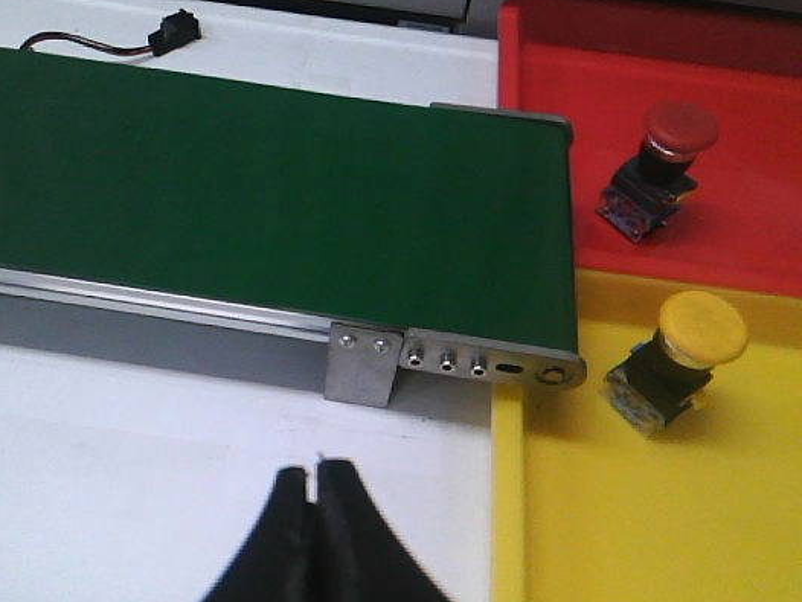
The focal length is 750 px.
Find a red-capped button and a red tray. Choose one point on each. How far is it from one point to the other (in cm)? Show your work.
Red-capped button: at (682, 128), depth ≈ 39.9 cm
Red tray: at (586, 60), depth ≈ 55.1 cm
Offset in the image plane ≈ 8.8 cm
Depth offset = 55.1 − 39.9 = 15.2 cm
Distance = √(offset in the image plane² + depth offset²) = √(8.8² + 15.2²) = 17.6 cm
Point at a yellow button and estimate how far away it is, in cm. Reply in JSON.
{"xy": [702, 323], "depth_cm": 33.0}
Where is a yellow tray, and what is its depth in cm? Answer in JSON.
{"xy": [647, 552], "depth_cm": 34.7}
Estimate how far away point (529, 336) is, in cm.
33.2
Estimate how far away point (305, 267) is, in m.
0.350
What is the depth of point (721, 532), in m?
0.354
